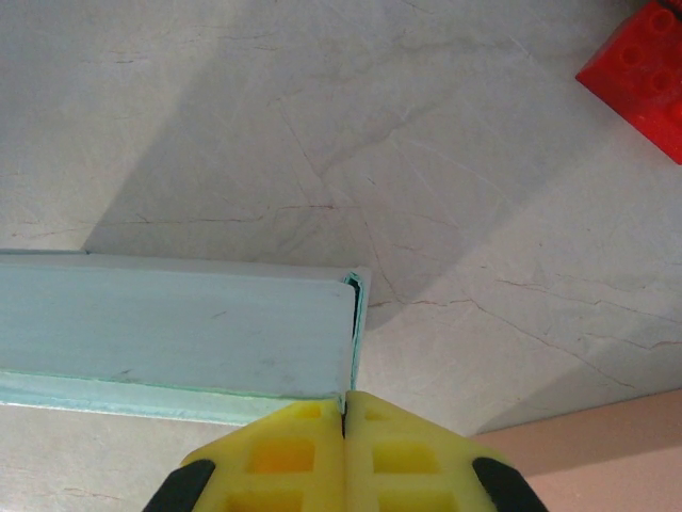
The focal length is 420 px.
Determine whether the surface at (195, 138) is located at a distance greater than 14 centimetres from the camera. (Y/N)
Y

how far away is the surface at (597, 89) from the camera in this shot
Roughly is fine. Don't use digits.
nineteen centimetres

Measure the straight-line distance from the surface at (45, 35) to the surface at (306, 410). Roughly is fine. Don't use digits.
twenty-four centimetres

Which one's further back, the surface at (306, 410) or the surface at (146, 59)?
the surface at (146, 59)

If I'm looking through this camera, how far away is the surface at (198, 152)? Roughly is fine. Don't use digits.
twenty-one centimetres

If I drew a straight line from the surface at (597, 89) to the surface at (195, 138), how long would it be? Roughly is fine. Don't use digits.
nineteen centimetres

Tell me the distance from the viewpoint to the surface at (45, 35). Roughly is fine. Don't use digits.
twenty-one centimetres

